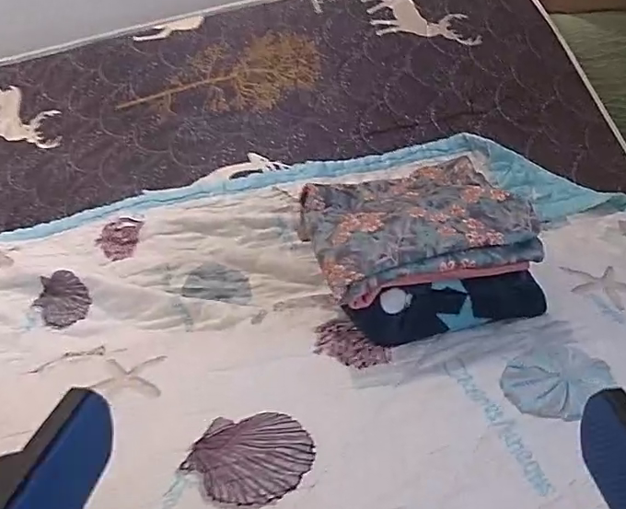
Between the spot at (175, 197) and the folded teal floral garment at (423, 226), how far is it? 0.578 m
How far are the folded navy star-print garment at (450, 306) and the purple deer-print mattress at (183, 97) from each other? 0.842 m
Give me the range from the camera to the spot at (143, 351). 0.630 m
What is the depth value of the folded teal floral garment at (423, 226)? 0.545 m
